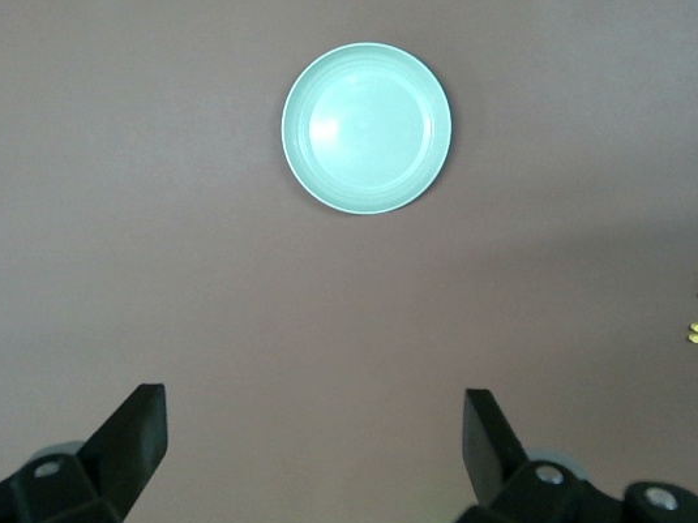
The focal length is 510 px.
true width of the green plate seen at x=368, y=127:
20.2 centimeters
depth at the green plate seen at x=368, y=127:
61.5 centimeters
